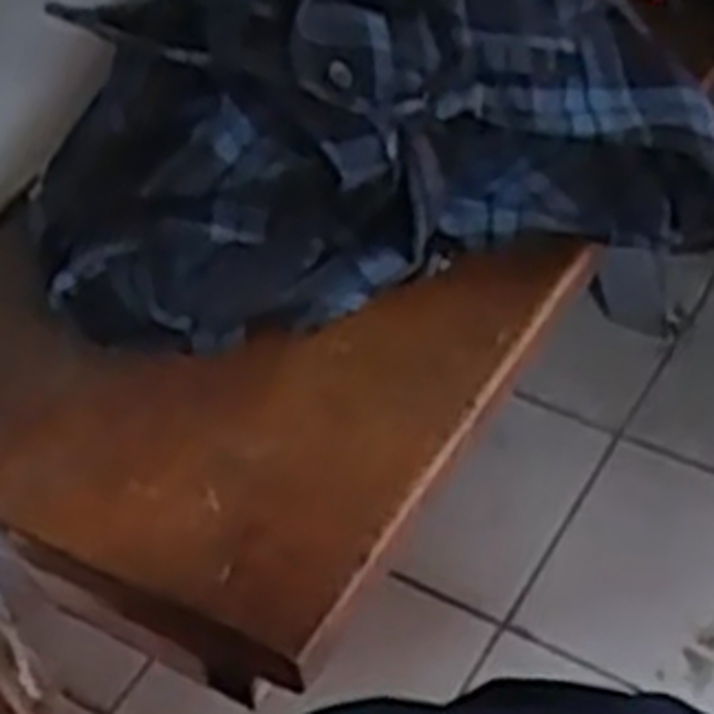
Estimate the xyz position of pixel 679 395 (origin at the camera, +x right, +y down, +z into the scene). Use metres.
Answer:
(0.259, 0.031, 1.236)

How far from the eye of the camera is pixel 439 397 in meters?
0.665

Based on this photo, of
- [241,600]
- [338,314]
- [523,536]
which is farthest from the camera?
[523,536]

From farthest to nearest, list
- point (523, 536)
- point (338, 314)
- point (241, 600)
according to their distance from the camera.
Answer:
point (523, 536) > point (338, 314) > point (241, 600)

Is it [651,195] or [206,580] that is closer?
[206,580]

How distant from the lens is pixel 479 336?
69.0cm

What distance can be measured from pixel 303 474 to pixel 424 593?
492 mm

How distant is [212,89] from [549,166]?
16.6 centimetres

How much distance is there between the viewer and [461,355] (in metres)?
0.681

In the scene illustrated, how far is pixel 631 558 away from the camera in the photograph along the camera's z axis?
3.776 feet

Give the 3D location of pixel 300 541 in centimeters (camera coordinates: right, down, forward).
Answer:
(-2.3, 7.6, 63.1)

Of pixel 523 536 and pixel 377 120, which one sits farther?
pixel 523 536

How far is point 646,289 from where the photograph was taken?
1.220 m

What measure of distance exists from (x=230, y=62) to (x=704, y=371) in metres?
0.690

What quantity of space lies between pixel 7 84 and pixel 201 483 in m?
0.606

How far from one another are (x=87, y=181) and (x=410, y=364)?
0.168m

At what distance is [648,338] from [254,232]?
0.667m

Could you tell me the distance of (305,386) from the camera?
0.693 meters

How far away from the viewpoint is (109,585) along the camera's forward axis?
63.1 cm

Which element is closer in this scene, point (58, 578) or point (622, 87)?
point (58, 578)

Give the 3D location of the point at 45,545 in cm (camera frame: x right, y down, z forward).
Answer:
(-13.2, 8.0, 64.0)

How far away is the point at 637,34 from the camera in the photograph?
0.733m

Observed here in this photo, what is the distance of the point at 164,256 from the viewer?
0.657 m
